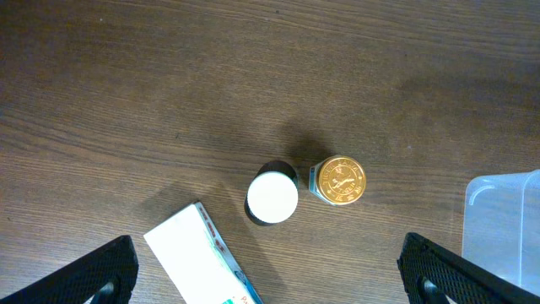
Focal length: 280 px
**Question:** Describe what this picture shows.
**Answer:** A camera above a dark wooden surface sees a dark container with a white top, a small container with a gold lid, a mostly white box-like item and part of a pale bluish container, with black gripper tips at the lower edges.

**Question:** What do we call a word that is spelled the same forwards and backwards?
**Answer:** A word spelled the same forwards and backwards is called a palindrome.

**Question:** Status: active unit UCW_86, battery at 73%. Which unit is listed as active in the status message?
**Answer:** The active unit is UCW_86.

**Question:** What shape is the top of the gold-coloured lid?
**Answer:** The top of the gold-coloured lid is round.

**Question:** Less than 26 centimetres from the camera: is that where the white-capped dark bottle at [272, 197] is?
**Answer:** Yes.

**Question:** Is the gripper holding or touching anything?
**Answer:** The gripper doesn't appear to be holding anything, as the space between its tips has no object gripped in it.

